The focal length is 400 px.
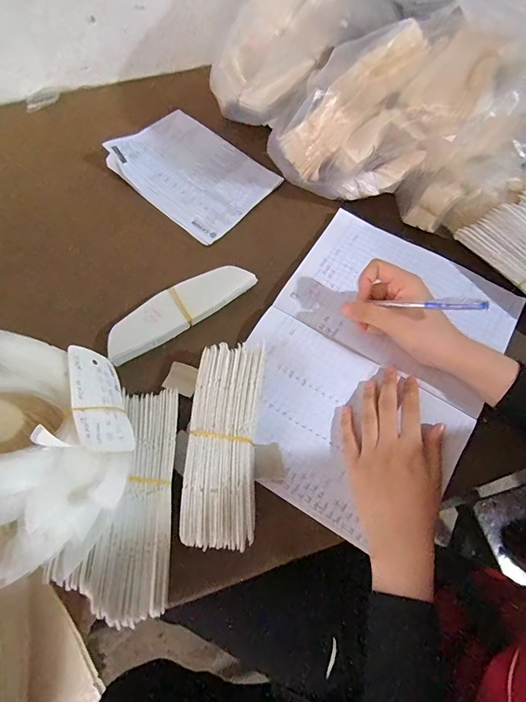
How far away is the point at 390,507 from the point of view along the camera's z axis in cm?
34.8

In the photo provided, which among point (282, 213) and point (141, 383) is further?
point (282, 213)

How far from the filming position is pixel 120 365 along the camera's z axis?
41.6cm

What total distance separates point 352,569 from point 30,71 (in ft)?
2.590

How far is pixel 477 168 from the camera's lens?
44.6cm

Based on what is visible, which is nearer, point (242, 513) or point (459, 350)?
point (242, 513)

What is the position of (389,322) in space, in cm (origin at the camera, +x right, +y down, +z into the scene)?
(12.7, -2.9, 39.7)

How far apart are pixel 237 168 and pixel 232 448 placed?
0.385m

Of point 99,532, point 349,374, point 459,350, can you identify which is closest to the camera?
point 99,532

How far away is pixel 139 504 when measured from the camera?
1.099 ft

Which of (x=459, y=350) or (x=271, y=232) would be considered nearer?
(x=459, y=350)

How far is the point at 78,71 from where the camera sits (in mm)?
573

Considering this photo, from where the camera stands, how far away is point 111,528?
316mm

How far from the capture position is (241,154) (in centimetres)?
54.8

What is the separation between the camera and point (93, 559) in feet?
0.983

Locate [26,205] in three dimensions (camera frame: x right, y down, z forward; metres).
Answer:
(-0.310, -0.191, 0.520)

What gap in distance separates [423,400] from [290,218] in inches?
10.95

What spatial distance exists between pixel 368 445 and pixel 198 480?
16.4 centimetres

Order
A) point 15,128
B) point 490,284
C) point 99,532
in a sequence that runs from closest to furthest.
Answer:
point 99,532 < point 490,284 < point 15,128

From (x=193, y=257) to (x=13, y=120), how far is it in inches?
13.59

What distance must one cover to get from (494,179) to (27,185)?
58.0 centimetres

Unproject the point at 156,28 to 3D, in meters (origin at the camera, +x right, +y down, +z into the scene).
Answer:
(-0.151, -0.456, 0.560)

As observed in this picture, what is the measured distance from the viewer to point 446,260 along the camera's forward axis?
0.480m
